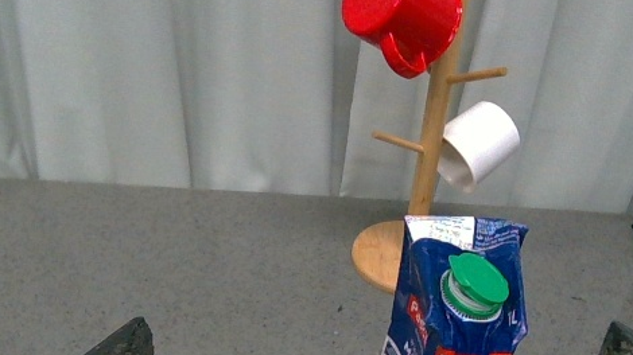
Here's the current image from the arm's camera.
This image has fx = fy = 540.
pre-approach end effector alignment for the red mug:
right: 5 cm, up: 2 cm
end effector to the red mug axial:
34 cm
